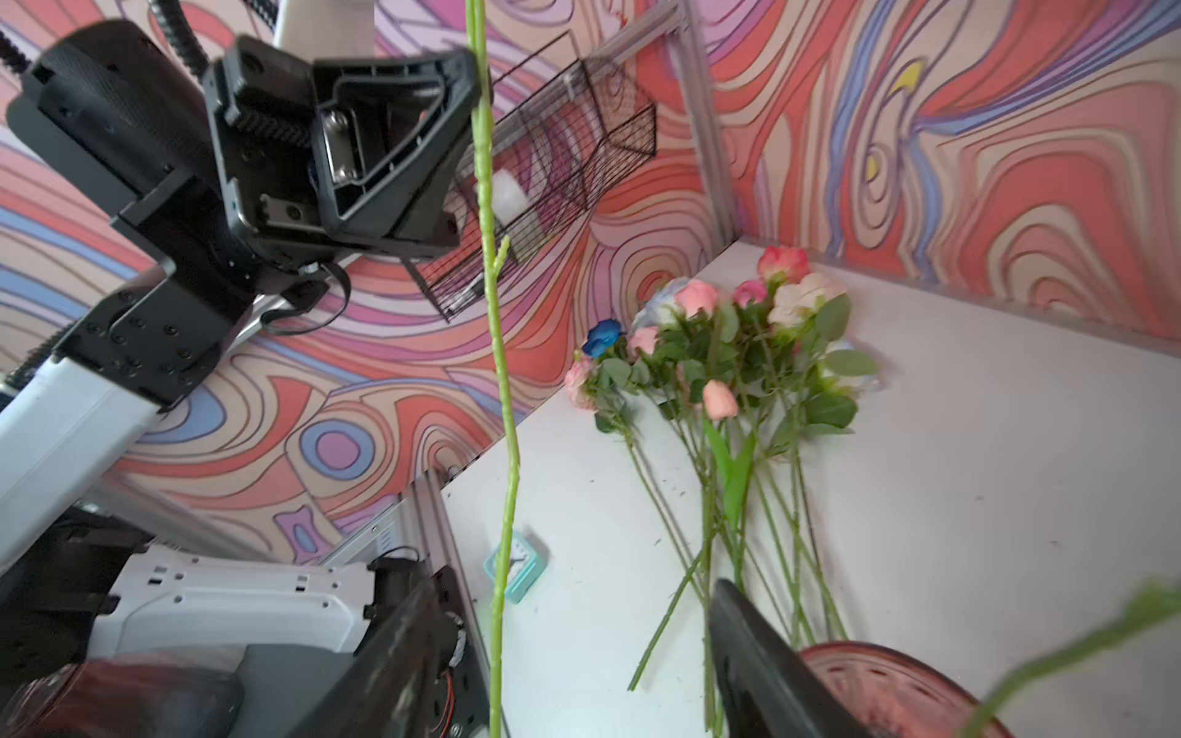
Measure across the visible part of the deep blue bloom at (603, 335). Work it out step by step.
Physical size ≈ 6.7 cm
Endpoints: (586, 353), (617, 322)
Apparent size = sqrt((617 - 586)^2 + (353 - 322)^2) = 44 px
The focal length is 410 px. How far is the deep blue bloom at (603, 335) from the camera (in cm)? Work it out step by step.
Distance from the camera = focal length * physical size / apparent size = 410 * 6.7 / 44 = 62.4 cm
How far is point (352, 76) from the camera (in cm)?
16.9
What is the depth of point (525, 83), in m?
0.58
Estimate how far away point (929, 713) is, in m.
0.17
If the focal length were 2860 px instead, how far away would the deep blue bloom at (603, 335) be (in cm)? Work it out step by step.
Distance from the camera = focal length * physical size / apparent size = 2860 * 6.7 / 44 = 435.5 cm
